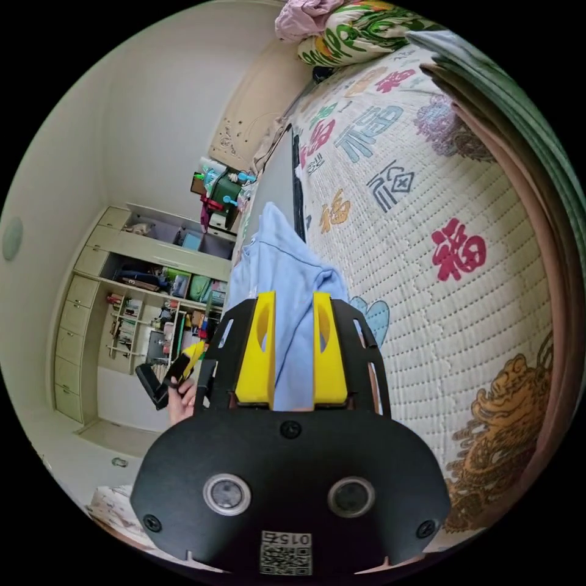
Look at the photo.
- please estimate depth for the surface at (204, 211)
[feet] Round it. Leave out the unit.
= 7
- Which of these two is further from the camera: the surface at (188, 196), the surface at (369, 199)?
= surface at (188, 196)
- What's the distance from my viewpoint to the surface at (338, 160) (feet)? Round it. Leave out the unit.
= 1
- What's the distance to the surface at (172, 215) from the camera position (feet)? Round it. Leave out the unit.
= 8
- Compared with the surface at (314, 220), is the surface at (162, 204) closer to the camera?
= nope
